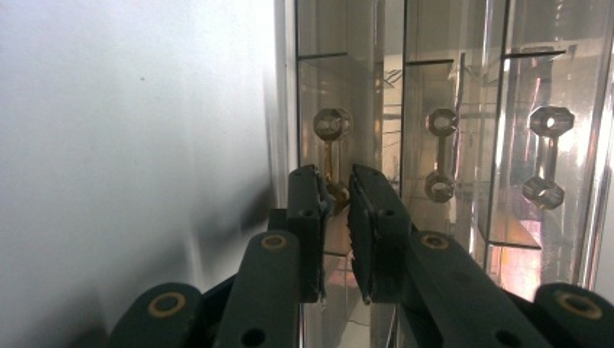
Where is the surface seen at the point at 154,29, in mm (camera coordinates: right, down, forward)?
(-29, -28, 60)

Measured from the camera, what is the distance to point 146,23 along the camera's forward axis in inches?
2.31

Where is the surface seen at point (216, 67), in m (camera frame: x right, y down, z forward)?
(-0.022, -0.026, 0.078)

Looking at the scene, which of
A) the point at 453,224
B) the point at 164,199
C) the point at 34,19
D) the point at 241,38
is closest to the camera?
the point at 34,19

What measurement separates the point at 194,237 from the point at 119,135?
30mm

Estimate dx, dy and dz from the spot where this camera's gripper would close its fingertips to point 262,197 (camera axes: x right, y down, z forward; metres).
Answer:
(-0.021, 0.000, -0.026)

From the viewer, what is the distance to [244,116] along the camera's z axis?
0.296 feet

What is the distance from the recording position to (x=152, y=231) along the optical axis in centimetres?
6.3

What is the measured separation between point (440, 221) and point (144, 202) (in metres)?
0.093

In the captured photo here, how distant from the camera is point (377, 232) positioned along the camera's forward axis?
7.3 cm

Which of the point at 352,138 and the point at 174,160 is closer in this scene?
the point at 174,160

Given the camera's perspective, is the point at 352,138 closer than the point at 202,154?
No

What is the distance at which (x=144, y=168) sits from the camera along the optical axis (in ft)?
0.198

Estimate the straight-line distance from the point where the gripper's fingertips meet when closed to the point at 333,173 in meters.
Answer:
0.010

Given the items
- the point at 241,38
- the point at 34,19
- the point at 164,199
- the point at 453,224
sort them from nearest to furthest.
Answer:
1. the point at 34,19
2. the point at 164,199
3. the point at 241,38
4. the point at 453,224

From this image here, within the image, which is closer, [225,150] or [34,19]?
[34,19]

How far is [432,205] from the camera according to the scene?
0.109 m

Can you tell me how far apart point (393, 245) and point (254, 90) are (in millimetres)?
59

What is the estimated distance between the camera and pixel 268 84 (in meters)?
0.102

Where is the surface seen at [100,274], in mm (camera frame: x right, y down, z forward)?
(-35, 17, 53)

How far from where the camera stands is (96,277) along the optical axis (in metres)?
0.053

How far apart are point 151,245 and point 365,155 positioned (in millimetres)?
71

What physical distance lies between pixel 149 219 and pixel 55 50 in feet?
0.106

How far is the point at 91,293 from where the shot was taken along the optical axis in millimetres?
52

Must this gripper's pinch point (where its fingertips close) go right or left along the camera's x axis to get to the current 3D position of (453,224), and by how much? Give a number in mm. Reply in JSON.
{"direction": "right", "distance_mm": 42}

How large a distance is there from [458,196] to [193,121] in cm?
8.7
